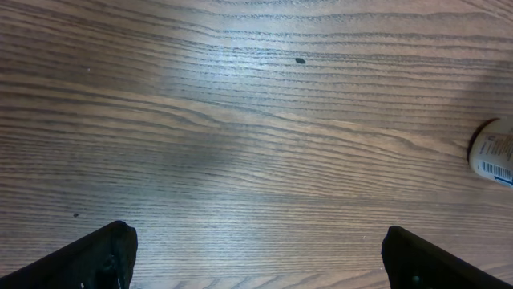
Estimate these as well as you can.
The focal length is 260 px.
[INFO] the white barcode label L/R of the jaws: right
[INFO] forward gap from the fingertips along the gripper's axis to the white barcode label (mm): 151
